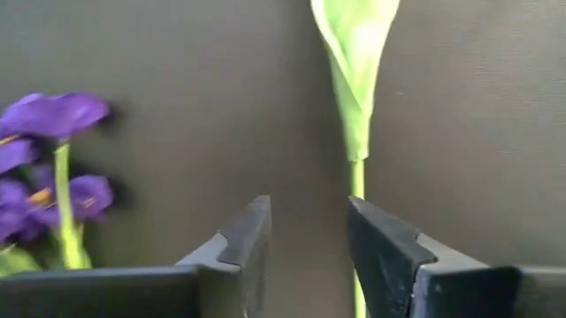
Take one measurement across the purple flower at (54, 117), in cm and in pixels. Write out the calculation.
True size ≈ 1.6 cm
Opposite edges: (54, 96), (54, 136)
Size in pixels = 136 - 96 = 40 px
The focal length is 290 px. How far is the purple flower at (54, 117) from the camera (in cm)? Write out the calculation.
Distance from the camera = focal length · true size / size in pixels = 290 · 1.6 / 40 = 11.6 cm
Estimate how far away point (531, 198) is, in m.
0.129
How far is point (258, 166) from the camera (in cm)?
13.4
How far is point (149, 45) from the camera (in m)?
0.129
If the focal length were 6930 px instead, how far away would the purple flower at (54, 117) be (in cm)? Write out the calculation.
Distance from the camera = focal length · true size / size in pixels = 6930 · 1.6 / 40 = 277.2 cm
